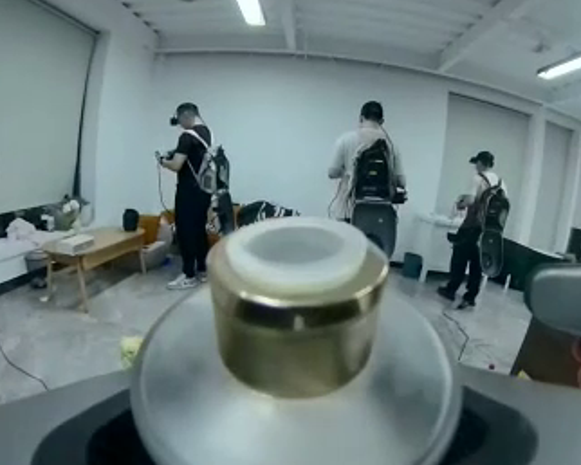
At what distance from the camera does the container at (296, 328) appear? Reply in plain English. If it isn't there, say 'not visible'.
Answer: The container at (296, 328) appears at a camera distance of 0.2ft.
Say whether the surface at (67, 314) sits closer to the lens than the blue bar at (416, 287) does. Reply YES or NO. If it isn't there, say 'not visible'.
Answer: not visible
